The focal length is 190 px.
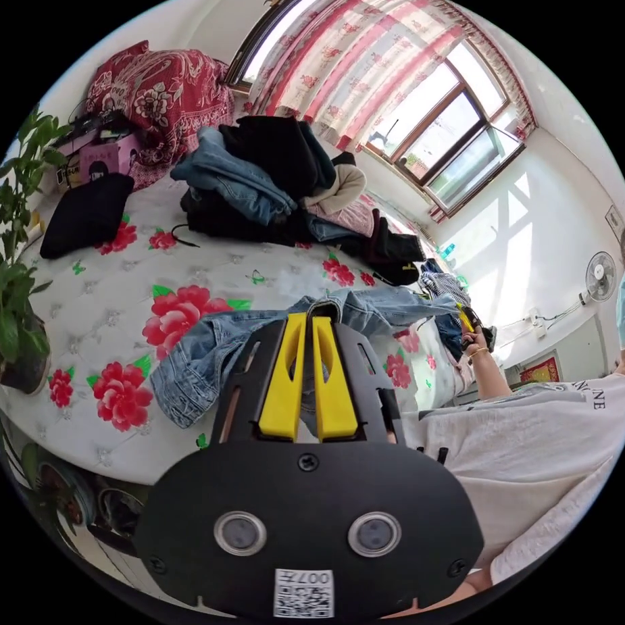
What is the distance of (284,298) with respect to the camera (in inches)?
26.48

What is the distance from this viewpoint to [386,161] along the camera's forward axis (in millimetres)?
1990

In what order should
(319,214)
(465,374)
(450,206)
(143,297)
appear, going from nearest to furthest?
(143,297), (319,214), (465,374), (450,206)

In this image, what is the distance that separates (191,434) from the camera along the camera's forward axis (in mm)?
329

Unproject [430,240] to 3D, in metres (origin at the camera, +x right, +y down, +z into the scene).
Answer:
(2.062, -1.252, 2.821)

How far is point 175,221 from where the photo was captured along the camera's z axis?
1.897 feet

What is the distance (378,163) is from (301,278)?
226.1cm

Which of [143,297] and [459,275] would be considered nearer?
[143,297]

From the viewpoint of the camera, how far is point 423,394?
0.774 m

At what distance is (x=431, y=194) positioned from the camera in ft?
7.853

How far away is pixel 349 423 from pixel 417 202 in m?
3.491

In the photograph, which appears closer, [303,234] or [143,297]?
[143,297]

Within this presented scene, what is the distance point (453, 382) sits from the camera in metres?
0.976

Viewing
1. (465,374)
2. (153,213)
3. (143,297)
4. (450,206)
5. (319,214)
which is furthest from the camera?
(450,206)

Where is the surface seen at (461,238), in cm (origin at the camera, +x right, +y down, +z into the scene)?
(244.5, -121.1, 241.7)

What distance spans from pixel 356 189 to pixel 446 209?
258.5cm

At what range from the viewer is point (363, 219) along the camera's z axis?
2.977 ft

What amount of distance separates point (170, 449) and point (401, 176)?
10.662 ft

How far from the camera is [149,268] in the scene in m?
0.457

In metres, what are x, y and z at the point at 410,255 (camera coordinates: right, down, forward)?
(0.592, -0.344, 1.036)

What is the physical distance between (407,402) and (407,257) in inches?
31.56

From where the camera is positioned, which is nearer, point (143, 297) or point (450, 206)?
point (143, 297)

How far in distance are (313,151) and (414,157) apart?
2.844 meters
